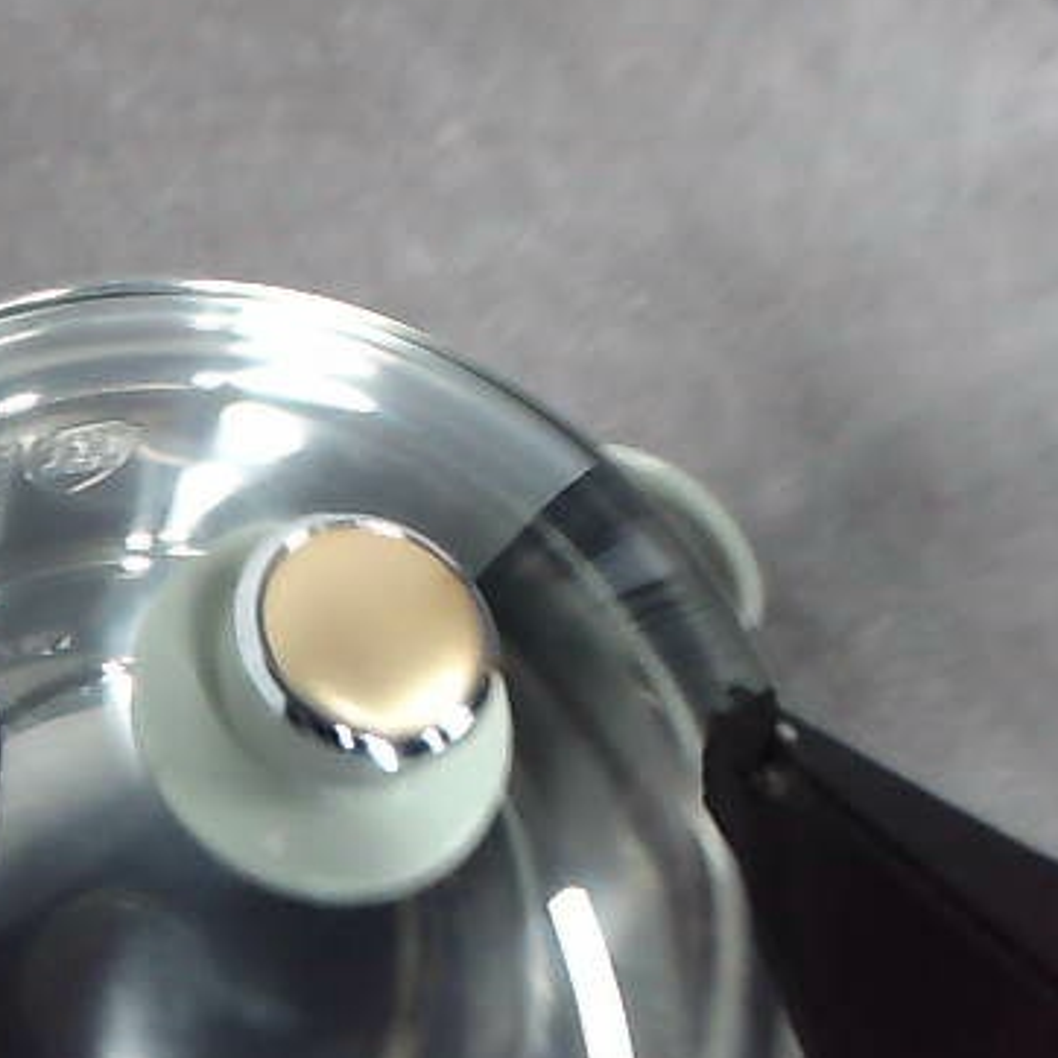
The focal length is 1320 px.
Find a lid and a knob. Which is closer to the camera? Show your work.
Lid: pixel (135, 702), depth ≈ 23.2 cm
Knob: pixel (337, 697), depth ≈ 21.0 cm
Comparison: 21.0 < 23.2
Closer to the camera: knob
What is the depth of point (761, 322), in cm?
60.9
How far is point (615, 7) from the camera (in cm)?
72.3
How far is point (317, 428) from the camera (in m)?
0.331
